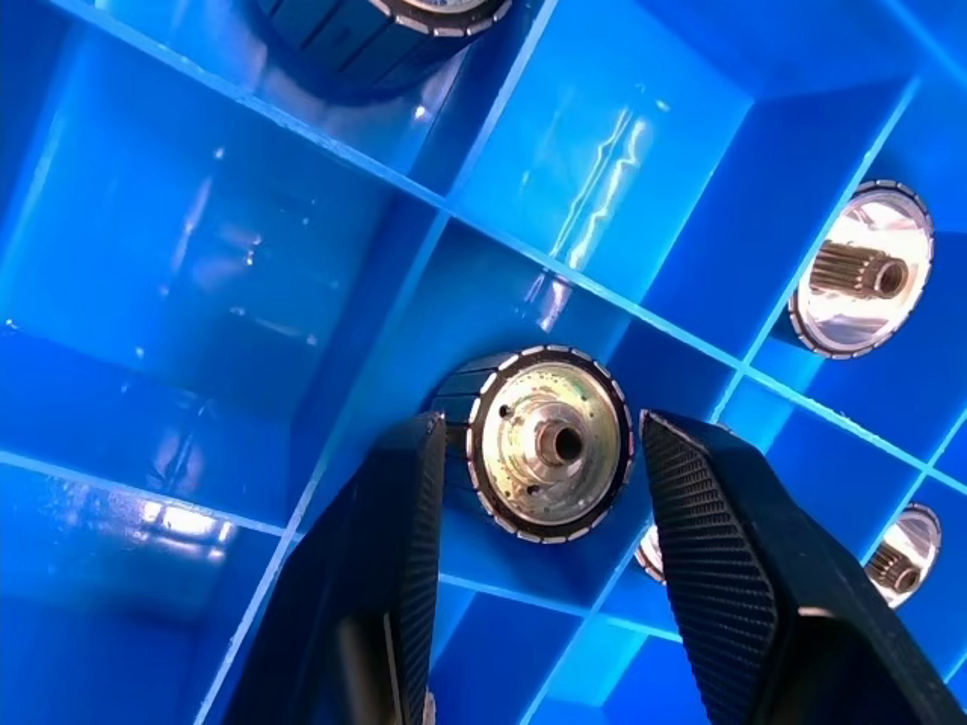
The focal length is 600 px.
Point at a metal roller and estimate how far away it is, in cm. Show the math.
Location: (538, 419)
Opposite edges: (519, 352), (557, 543)
Apparent size = √((557 - 519)² + (543 - 352)²) = 195 px
Physical size ≈ 3.9 cm
Depth = focal length × physical size / apparent size = 600 × 3.9 / 195 = 12.0 cm
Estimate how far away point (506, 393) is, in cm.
11.6
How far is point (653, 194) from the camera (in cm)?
13.3
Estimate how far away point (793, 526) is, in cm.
6.7
